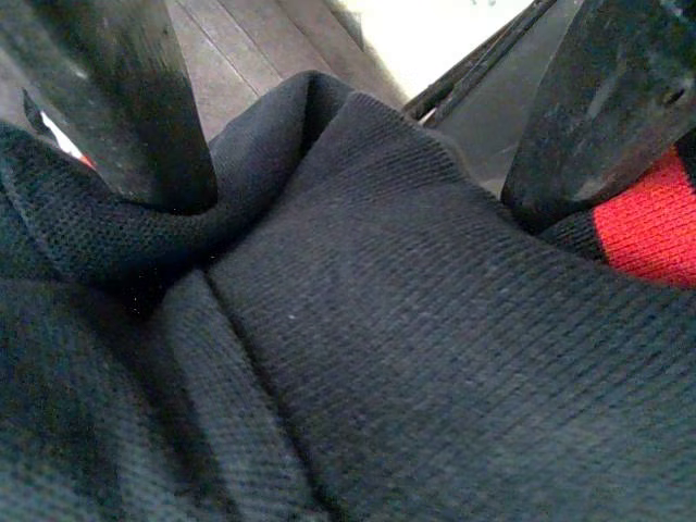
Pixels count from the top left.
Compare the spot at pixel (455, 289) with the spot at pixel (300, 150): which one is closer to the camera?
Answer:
The spot at pixel (455, 289)
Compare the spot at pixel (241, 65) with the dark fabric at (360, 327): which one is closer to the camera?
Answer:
The dark fabric at (360, 327)
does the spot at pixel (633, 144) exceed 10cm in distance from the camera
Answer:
Nope
